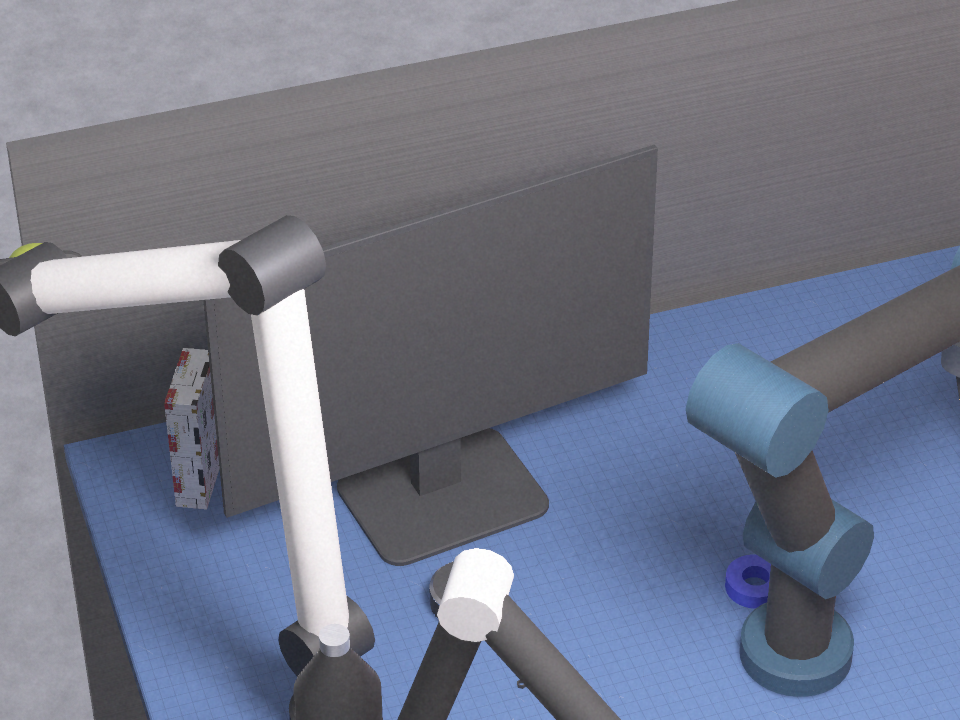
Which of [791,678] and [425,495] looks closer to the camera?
[791,678]

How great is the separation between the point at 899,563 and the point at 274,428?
857mm

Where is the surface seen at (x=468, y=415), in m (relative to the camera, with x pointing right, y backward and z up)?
(-0.014, -3.126, -0.065)

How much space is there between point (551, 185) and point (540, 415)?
0.43 meters

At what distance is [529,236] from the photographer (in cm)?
299.4

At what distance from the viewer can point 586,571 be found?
310.5 cm

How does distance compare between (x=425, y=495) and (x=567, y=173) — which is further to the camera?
(x=425, y=495)

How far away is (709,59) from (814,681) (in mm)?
789

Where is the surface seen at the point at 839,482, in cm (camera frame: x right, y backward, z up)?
(43.5, -321.6, -14.8)

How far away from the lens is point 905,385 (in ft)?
10.98

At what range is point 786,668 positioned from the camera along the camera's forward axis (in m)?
2.94

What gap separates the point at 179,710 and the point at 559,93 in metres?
0.87

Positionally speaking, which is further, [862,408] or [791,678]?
[862,408]

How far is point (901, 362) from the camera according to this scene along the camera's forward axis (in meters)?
2.75

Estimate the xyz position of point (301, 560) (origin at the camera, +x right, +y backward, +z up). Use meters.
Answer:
(-0.184, -2.739, -0.207)

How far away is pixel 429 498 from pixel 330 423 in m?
0.21

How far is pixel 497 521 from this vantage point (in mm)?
3154

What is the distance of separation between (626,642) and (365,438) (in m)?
0.38

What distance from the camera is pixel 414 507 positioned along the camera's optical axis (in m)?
3.17

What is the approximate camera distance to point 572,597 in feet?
10.08

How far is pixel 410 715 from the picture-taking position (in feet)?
8.26
